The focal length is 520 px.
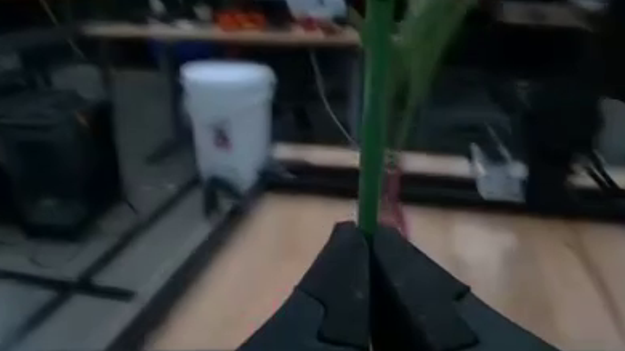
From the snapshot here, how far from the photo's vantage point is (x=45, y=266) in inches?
81.32

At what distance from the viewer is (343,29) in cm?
278.2

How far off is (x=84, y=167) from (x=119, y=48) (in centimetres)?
179.5

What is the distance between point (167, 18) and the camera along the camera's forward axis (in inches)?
125.50

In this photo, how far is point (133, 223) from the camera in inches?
93.89

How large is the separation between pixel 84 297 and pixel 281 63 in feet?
5.625

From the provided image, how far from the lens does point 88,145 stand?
2.302 meters

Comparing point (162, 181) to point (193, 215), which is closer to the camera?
point (193, 215)

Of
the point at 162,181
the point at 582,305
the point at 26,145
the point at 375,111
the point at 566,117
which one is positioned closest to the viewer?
the point at 375,111

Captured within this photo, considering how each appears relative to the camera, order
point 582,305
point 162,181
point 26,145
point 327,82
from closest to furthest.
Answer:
point 582,305, point 26,145, point 162,181, point 327,82

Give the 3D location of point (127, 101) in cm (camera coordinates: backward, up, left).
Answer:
(-380.9, 54.0, 135.1)

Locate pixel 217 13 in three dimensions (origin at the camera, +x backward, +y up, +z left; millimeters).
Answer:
(-3029, 949, 558)

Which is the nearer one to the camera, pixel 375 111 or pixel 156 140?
pixel 375 111

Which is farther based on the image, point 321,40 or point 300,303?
point 321,40

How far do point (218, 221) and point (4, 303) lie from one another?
1.636 m

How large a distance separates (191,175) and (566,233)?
2511mm

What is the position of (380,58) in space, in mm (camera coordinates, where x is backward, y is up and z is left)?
(-100, 23, -13)

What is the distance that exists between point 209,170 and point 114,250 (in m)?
0.683

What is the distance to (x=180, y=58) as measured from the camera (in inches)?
123.95

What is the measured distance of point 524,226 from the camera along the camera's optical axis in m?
0.613

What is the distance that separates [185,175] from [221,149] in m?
0.416

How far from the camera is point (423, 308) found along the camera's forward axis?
0.228 feet

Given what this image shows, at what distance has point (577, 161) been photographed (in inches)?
24.16
